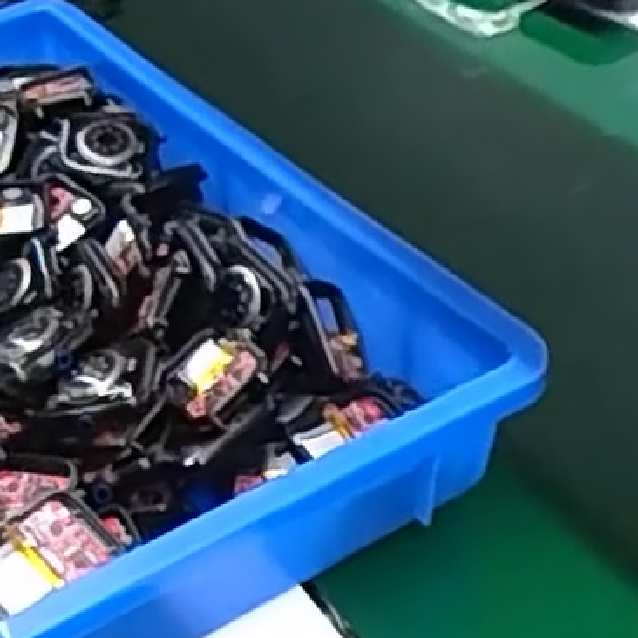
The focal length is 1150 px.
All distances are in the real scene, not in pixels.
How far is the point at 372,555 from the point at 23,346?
146 mm

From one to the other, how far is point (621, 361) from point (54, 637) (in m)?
0.42

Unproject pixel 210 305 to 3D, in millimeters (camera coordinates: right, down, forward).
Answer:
(-41, -5, 432)

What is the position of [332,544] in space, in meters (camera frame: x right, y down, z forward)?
(0.004, 0.075, 0.376)

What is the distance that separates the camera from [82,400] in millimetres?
398

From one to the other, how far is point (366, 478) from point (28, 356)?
13.5 cm

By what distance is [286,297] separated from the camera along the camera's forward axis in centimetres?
42.4

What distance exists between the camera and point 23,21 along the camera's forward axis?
0.60m

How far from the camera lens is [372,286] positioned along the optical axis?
44.2 cm

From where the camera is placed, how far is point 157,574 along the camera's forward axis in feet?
1.03

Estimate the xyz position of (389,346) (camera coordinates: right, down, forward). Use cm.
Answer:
(2.6, 1.1, 44.0)

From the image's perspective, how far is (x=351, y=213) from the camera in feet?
1.49

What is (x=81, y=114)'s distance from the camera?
1.710 ft

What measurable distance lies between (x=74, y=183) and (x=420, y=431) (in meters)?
0.21

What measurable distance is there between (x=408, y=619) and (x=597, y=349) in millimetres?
299

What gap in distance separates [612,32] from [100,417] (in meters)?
0.51

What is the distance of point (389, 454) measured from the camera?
0.35 metres

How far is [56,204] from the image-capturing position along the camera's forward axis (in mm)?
488
